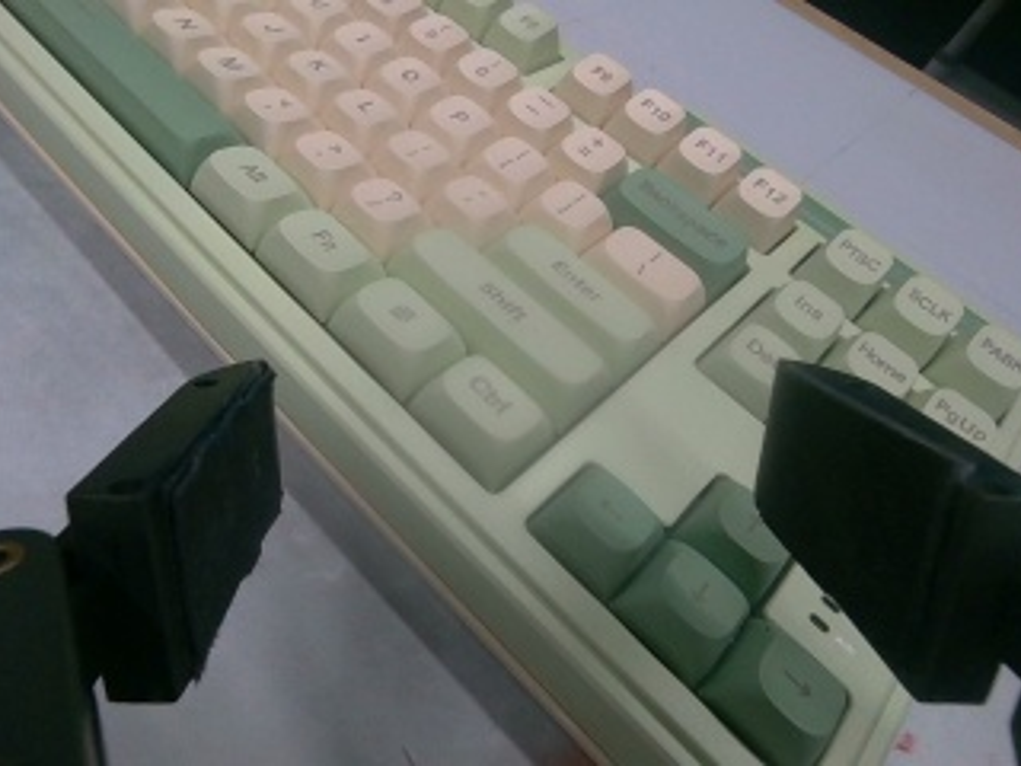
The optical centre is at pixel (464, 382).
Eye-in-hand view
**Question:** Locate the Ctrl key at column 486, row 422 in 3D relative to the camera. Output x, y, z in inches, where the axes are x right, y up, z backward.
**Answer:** [0.2, -0.3, -4.8]

